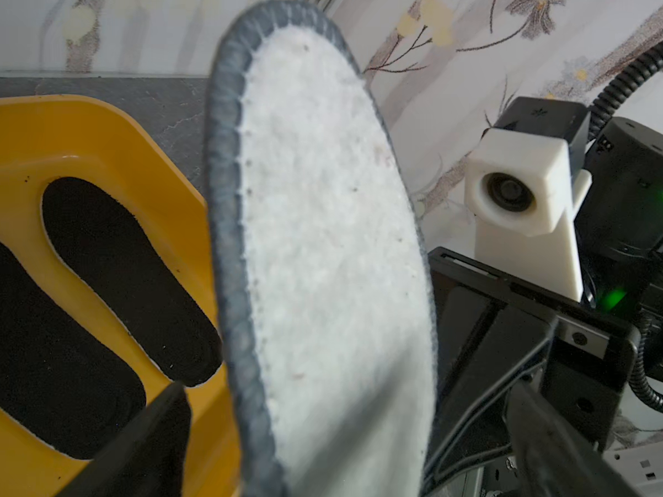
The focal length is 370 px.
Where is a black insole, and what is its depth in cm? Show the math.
Position in the image: (100, 241)
Opposite edges: (49, 184), (216, 370)
Apparent span = sqrt((216 - 49)**2 + (370 - 184)**2) = 250 px
Physical span ~ 22.9 cm
Depth = focal length * physical span / apparent span = 370 * 22.9 / 250 = 33.9 cm
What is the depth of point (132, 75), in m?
0.566
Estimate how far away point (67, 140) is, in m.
0.371
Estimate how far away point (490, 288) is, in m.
0.168
